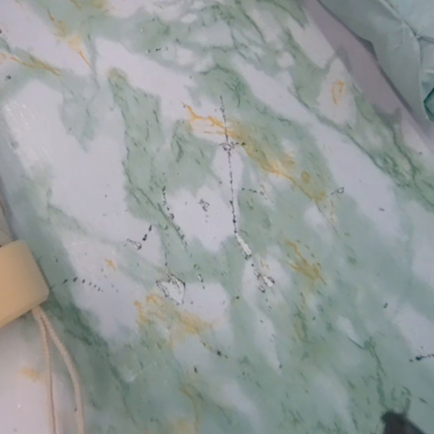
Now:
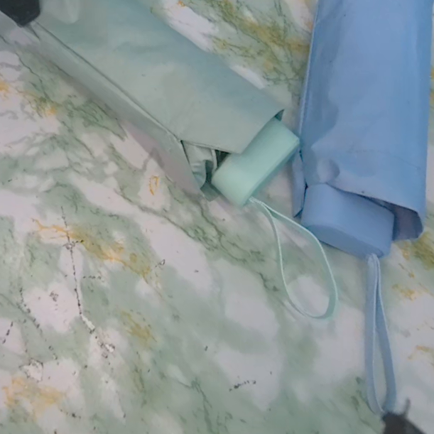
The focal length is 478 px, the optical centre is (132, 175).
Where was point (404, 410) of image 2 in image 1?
out of view
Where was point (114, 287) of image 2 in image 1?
[278, 208]
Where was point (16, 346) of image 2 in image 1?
[154, 257]
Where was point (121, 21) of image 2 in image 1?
out of view
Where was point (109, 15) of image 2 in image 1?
out of view
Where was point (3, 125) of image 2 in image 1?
out of view
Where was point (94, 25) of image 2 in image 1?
out of view
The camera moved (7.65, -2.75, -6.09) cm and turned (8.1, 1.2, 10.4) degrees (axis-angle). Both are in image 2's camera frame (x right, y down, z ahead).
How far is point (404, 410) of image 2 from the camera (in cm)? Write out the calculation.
Same point in image 1: out of view, so can't triangulate
Estimated depth: about 25.7 cm
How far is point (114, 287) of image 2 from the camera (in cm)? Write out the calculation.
Same point in image 1: (278, 208)
Lens distortion: small, but non-square pixels can throw off triangulation
Estimated depth: about 27.4 cm
